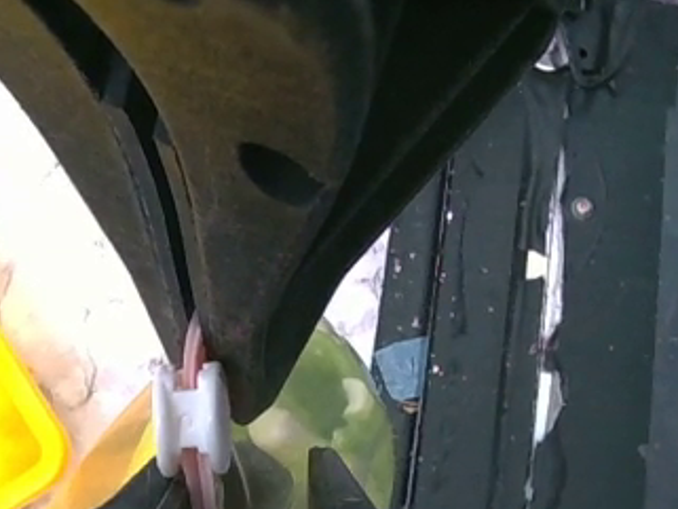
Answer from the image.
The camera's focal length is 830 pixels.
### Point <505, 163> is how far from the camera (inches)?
19.4

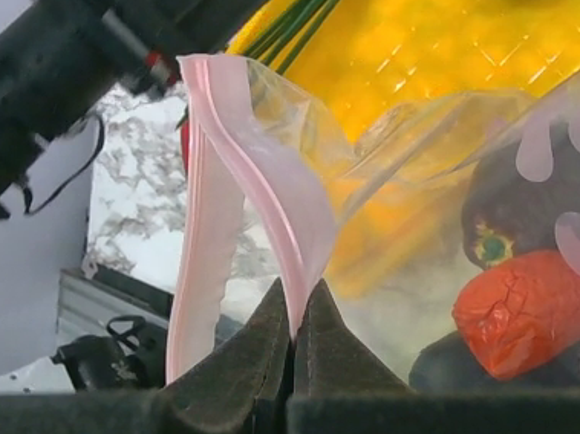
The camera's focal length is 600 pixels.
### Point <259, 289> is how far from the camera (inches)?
23.5

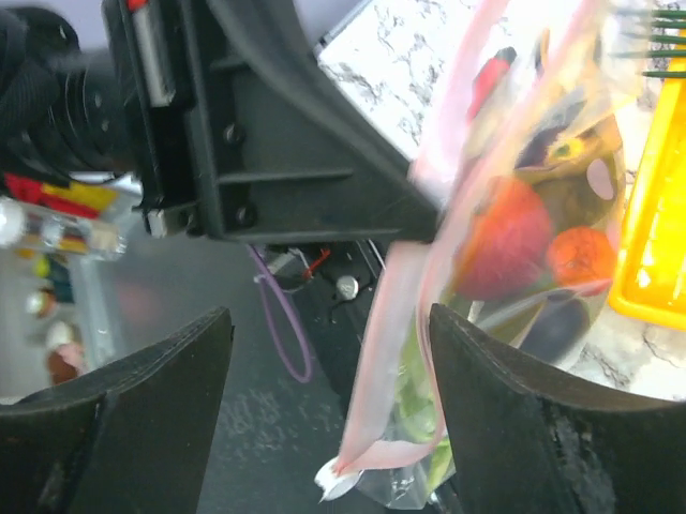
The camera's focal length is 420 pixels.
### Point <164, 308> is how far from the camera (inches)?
26.5

